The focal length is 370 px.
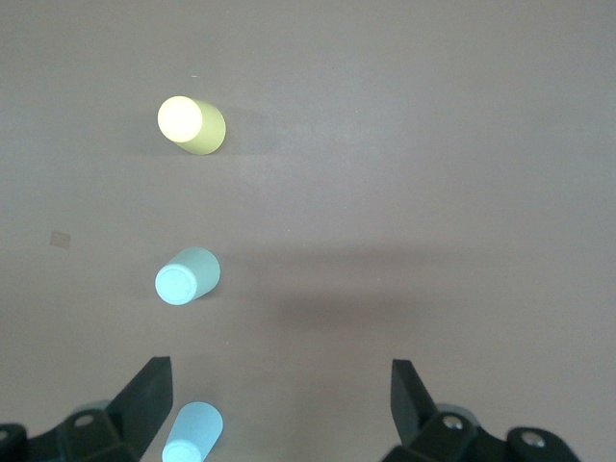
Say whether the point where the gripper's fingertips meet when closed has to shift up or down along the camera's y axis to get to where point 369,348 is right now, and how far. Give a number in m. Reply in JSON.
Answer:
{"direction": "down", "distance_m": 0.121}

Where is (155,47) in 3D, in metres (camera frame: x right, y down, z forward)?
(-0.223, -0.267, 0.532)

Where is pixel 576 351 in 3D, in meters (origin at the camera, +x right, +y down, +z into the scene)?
(0.410, 0.184, 0.569)

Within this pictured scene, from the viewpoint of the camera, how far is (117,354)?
0.594m

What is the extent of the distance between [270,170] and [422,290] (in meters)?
0.290

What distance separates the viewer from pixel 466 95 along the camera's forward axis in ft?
1.732

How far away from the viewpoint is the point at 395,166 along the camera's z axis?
21.39 inches

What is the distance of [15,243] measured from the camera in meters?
0.574

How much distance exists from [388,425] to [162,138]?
0.568 meters

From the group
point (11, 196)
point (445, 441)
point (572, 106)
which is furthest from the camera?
point (11, 196)

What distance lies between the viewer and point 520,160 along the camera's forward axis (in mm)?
537

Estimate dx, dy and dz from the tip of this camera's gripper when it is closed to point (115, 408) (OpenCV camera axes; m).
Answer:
(-0.050, -0.005, -0.049)

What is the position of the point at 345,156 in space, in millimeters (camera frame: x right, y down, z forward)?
(50, -111, 544)

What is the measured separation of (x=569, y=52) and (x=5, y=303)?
0.926 m

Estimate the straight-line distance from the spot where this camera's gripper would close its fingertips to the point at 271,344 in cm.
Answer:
43.7

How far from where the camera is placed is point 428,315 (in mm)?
569

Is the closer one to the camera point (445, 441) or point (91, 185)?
point (445, 441)

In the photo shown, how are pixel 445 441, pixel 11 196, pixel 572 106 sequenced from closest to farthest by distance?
pixel 445 441
pixel 572 106
pixel 11 196

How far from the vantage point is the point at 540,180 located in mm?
540

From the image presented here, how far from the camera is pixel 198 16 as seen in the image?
525 millimetres

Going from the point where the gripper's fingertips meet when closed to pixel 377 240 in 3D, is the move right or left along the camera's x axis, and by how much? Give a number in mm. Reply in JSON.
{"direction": "right", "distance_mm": 111}

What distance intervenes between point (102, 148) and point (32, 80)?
5.48 inches

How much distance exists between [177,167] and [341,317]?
1.097 ft

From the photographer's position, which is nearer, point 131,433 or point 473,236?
point 131,433

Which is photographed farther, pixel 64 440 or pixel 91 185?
pixel 91 185

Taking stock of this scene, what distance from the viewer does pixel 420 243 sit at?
556mm

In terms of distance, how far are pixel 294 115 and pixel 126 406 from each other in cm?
48.0
